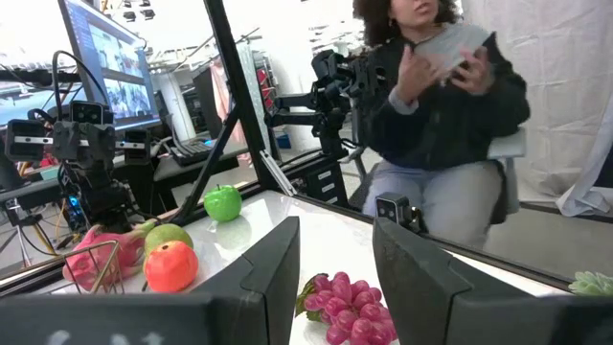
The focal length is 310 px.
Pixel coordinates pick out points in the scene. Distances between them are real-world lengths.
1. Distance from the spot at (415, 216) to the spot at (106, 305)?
approximately 44.7 cm
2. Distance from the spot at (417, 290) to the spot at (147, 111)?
approximately 139.9 cm
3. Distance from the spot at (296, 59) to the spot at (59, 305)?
approximately 441.1 cm
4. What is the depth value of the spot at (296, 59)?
approximately 415.7 cm
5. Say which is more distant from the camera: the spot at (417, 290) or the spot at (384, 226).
the spot at (384, 226)
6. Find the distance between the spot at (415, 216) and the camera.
approximately 44.4 cm
